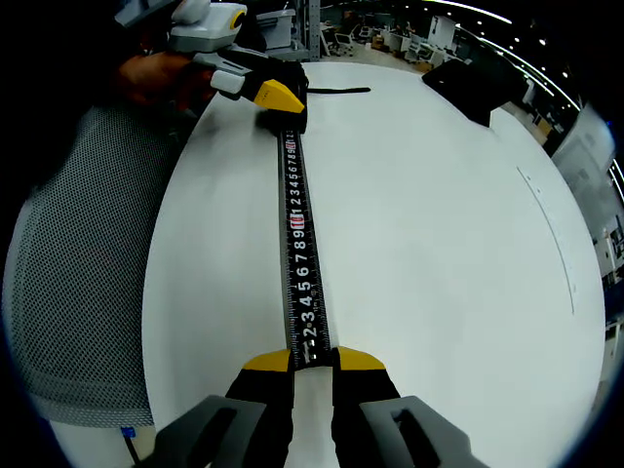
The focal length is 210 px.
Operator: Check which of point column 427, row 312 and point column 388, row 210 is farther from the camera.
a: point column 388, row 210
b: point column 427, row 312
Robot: a
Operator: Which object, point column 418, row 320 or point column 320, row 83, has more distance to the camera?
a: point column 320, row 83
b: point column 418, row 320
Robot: a
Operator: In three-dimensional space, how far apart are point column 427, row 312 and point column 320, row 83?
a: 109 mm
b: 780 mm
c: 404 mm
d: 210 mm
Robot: c
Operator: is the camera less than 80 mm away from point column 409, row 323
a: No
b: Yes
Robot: a
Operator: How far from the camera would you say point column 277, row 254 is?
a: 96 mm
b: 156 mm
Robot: b
